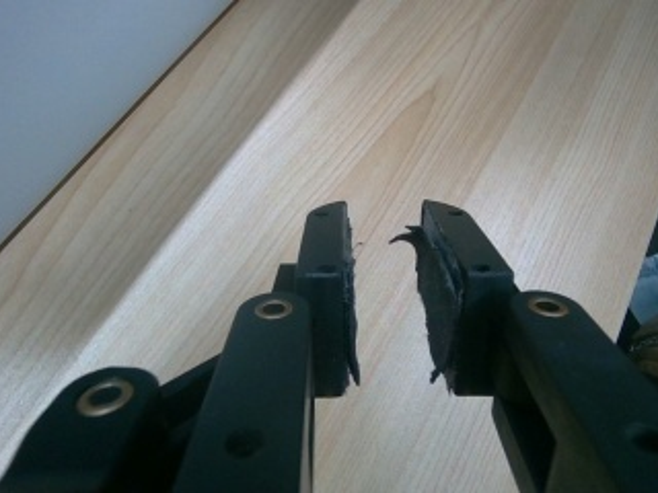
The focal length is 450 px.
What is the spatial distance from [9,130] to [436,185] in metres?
0.151

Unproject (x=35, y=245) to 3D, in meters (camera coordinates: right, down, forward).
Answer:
(-0.106, 0.000, 0.166)

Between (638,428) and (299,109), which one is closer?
(638,428)

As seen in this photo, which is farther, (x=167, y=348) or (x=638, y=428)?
(x=167, y=348)

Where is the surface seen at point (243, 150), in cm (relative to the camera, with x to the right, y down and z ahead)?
(-3.5, -4.0, 18.7)

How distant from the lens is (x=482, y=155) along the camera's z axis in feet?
0.653

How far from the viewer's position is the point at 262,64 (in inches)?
7.91

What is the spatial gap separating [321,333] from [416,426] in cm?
11.3

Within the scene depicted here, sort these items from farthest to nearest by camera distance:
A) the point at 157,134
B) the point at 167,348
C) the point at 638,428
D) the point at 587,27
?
the point at 587,27 → the point at 157,134 → the point at 167,348 → the point at 638,428

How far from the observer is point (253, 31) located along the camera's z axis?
0.206m

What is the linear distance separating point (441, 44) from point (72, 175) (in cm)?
17.4

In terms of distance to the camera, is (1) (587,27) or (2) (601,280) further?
(1) (587,27)

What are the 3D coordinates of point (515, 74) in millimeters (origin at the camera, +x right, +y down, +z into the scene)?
(92, -85, 216)

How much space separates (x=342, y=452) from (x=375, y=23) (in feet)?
0.629

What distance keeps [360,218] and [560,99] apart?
0.123m

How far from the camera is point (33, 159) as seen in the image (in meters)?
0.150

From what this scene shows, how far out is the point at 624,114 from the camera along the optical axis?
216 millimetres

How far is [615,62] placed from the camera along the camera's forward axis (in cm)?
22.6

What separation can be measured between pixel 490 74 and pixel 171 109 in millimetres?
149

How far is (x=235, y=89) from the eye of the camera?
19.6 cm

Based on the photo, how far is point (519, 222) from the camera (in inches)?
7.50

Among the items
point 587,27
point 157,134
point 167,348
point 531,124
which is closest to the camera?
point 167,348

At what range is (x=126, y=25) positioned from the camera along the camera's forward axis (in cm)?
15.1
